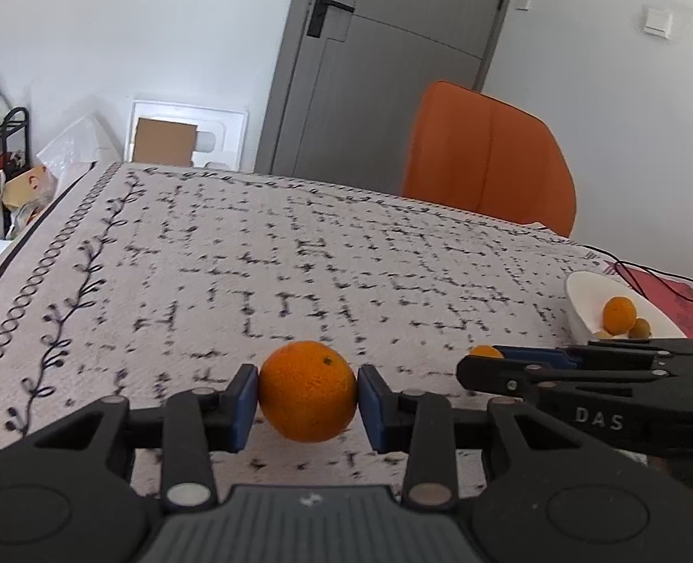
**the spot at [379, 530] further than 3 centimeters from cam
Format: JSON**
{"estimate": true}

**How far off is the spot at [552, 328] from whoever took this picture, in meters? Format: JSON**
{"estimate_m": 0.339}

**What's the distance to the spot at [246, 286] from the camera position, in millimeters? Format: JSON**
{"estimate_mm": 266}

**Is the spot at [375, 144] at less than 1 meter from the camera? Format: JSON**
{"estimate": false}

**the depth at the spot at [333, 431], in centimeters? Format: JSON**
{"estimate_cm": 14.1}

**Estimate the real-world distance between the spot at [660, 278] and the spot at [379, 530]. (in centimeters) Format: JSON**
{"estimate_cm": 88.3}

